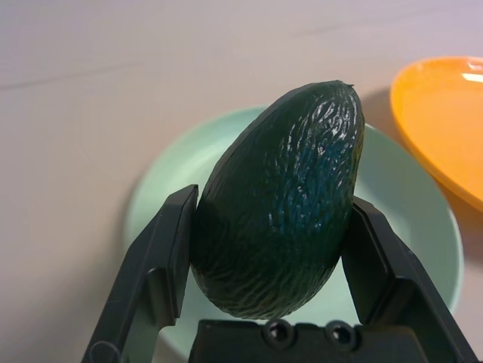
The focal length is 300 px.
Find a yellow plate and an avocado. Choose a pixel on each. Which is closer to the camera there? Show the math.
Yellow plate: pixel (436, 92), depth ~ 23.2 cm
Avocado: pixel (272, 215), depth ~ 8.8 cm
Comparison: 8.8 < 23.2
Closer to the camera: avocado
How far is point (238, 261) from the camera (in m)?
0.09
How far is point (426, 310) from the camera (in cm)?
7.3
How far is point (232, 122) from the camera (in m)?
0.21
